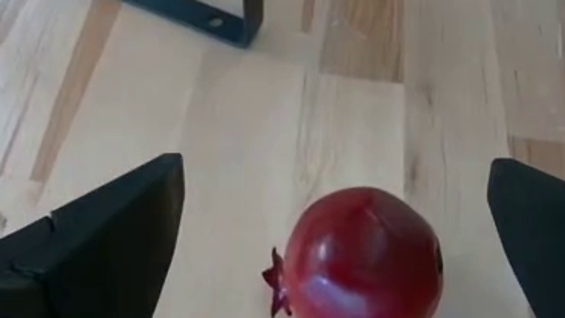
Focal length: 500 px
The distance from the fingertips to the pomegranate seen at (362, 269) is 4 cm.
